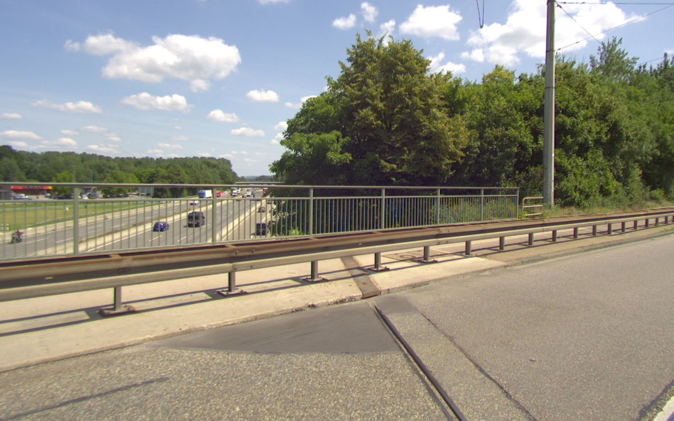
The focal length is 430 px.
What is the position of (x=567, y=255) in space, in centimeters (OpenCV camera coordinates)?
(531, 99, 978)

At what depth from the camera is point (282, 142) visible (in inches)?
690

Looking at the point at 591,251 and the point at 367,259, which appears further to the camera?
the point at 591,251

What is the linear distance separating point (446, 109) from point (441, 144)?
6.71ft

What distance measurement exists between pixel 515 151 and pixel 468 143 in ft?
7.57

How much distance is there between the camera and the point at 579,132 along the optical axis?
2160 centimetres

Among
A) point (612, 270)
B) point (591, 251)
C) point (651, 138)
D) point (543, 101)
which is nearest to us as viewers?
point (612, 270)

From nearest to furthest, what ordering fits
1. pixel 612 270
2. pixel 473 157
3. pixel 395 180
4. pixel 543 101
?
1. pixel 612 270
2. pixel 395 180
3. pixel 473 157
4. pixel 543 101

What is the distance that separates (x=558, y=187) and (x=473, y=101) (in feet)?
20.2

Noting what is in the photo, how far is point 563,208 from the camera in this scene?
66.7 feet

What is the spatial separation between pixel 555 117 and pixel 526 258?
16.3 m

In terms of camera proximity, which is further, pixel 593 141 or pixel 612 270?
pixel 593 141

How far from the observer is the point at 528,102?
23.0 meters

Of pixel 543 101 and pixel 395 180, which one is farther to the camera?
pixel 543 101

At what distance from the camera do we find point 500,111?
19.7 m

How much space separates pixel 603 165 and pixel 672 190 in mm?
17751

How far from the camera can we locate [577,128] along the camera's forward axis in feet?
71.5

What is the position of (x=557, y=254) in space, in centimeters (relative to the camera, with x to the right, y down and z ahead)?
(500, 95, 963)

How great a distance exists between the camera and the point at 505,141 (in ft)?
67.7

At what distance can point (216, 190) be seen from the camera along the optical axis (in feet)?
29.4

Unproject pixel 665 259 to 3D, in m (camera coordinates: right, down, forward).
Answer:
(7.13, 1.02, 9.17)

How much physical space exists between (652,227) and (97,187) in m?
18.4

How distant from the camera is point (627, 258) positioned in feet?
30.6
